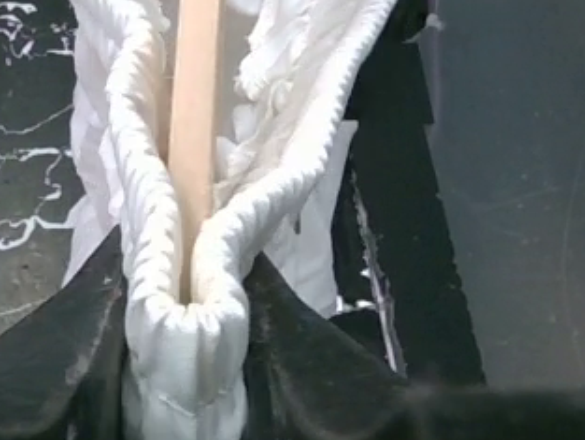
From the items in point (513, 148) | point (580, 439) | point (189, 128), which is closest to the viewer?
point (580, 439)

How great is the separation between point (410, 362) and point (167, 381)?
43.0 centimetres

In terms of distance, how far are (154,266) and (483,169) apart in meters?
0.485

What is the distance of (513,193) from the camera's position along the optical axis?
0.559 metres

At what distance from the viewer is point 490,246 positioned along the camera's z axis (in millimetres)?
545

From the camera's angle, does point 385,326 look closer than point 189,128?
No

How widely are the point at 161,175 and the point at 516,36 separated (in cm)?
53.6

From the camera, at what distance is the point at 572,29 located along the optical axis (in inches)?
23.93

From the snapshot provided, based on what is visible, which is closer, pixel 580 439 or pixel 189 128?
pixel 580 439

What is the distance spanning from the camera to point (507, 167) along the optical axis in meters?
0.564

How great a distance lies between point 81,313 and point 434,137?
19.16 inches

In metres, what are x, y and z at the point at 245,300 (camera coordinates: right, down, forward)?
(-0.006, 0.010, 0.100)

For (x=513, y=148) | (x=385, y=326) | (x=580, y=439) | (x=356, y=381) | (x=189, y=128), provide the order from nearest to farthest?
(x=580, y=439) < (x=356, y=381) < (x=189, y=128) < (x=385, y=326) < (x=513, y=148)

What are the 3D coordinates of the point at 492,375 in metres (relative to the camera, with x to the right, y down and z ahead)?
(0.119, 0.093, 0.519)

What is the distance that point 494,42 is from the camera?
1.952ft

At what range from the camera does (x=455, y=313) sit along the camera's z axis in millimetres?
527

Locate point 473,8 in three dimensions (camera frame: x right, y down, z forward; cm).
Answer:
(13.2, -15.6, 60.3)

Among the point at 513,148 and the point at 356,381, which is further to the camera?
the point at 513,148

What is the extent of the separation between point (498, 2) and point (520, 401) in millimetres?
612

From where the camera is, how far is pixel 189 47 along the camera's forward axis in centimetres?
13.1

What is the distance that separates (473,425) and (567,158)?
1.870 feet

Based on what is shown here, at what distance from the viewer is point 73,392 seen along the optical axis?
7.3 centimetres

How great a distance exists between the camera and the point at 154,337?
95mm
